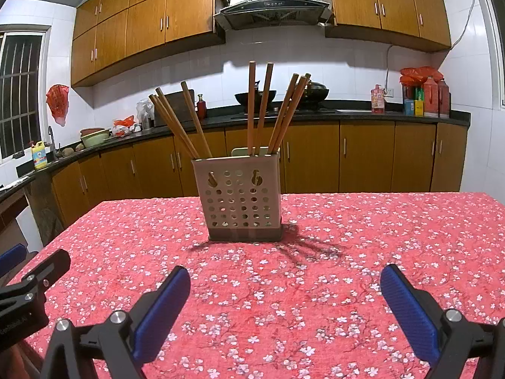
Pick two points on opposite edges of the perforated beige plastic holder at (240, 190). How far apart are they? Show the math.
Physical size: about 12.9 cm
Edge pixels: (199, 197), (280, 194)
Apparent size = sqrt((280 - 199)^2 + (197 - 194)^2) = 81 px
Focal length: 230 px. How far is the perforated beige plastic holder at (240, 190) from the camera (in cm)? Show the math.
Distance = focal length * physical size / apparent size = 230 * 12.9 / 81 = 36.6 cm
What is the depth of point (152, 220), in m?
0.455
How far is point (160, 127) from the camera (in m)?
1.720
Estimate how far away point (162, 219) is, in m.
0.464
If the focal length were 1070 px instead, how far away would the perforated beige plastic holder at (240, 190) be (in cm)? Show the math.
Distance = focal length * physical size / apparent size = 1070 * 12.9 / 81 = 170.4 cm
